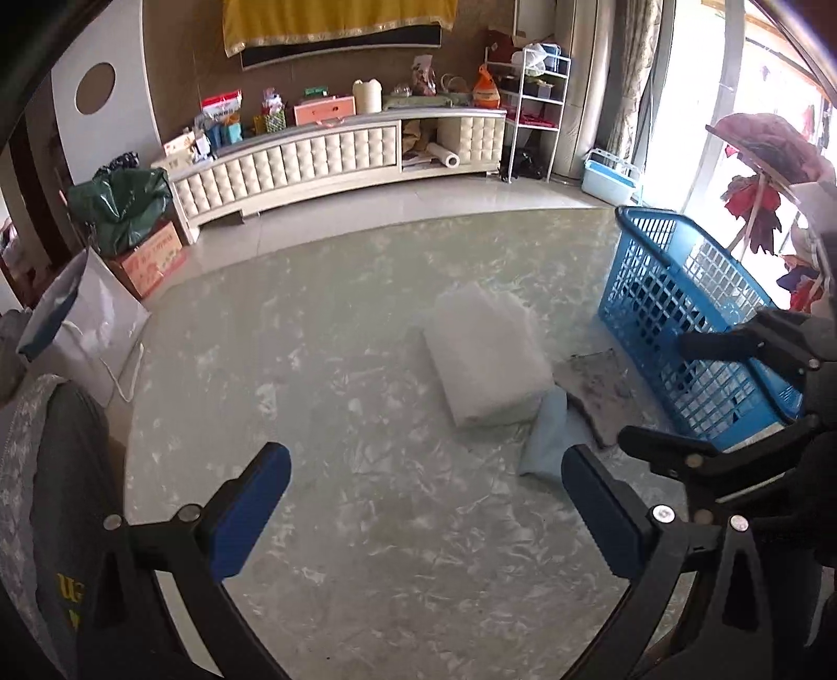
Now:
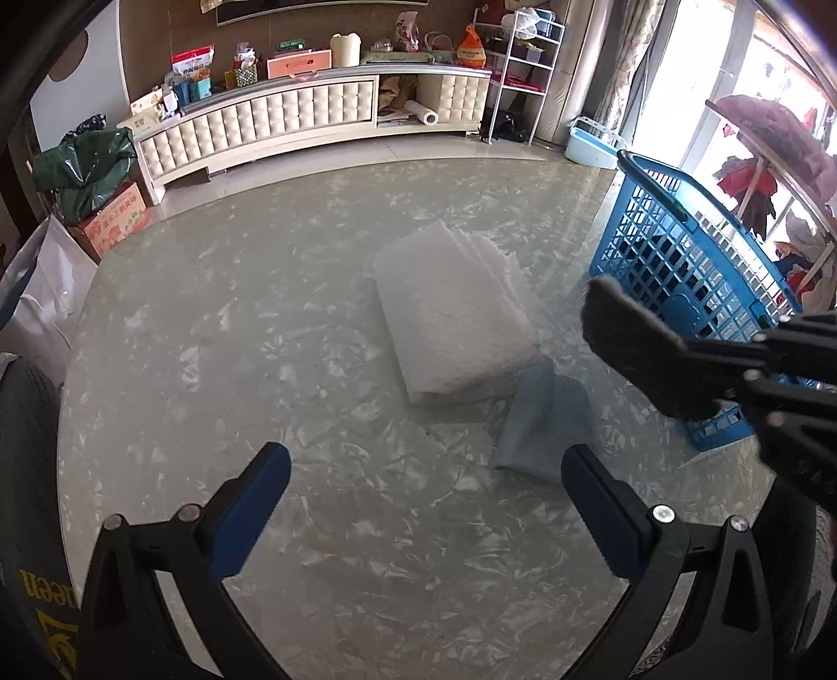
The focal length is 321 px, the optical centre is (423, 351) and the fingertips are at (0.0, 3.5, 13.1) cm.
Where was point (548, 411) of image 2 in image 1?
[563, 428]
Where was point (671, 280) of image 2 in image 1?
[662, 316]
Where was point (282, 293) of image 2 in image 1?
[343, 340]
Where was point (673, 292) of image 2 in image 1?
[664, 326]
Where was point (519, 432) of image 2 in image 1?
[540, 445]
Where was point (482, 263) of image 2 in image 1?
[505, 313]
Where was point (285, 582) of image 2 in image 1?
[352, 570]
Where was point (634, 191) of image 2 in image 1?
[629, 243]
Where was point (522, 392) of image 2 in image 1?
[542, 414]
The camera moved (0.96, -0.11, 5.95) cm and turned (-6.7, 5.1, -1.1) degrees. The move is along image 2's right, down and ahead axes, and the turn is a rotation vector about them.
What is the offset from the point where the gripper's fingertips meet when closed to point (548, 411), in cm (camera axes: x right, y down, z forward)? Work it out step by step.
In image 1: (563, 428)
Lens distortion: too large to triangulate
Depth ~ 19.5 cm
Right of the camera ~ 8.1 cm
Down from the camera ~ 3.9 cm
Offset = (right, down, depth) - fingertips = (8.1, 3.9, 19.5) - (0.0, 3.5, 13.1) = (8.1, 0.4, 6.4) cm
If I closed now, would that point be between the fingertips? no
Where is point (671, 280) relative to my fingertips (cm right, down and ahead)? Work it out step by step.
In image 1: (662, 316)
Lens distortion: significant, but it mostly cancels in the depth
Without the rotation = (662, 316) rotated by (6.7, -5.1, 1.1) degrees = (625, 285)
Disparity in x = 625 - 671 = -46 px
Pixels from centre = 625 - 423 = 202 px
Depth = (focal length * move right - pixels from centre * move ahead) / disparity = (321 * 0.96 - 202 * 5.95) / (-46) = (308.16 - 1201.9) / (-46) = -893.74 / (-46) = 19.4 cm
Right of the camera ~ 19.8 cm
Down from the camera ~ -5.6 cm
Offset = (right, down, depth) - fingertips = (19.8, -5.6, 19.4) - (0.0, 3.5, 13.1) = (19.8, -9.1, 6.3) cm
If I closed now, would that point be between the fingertips? no
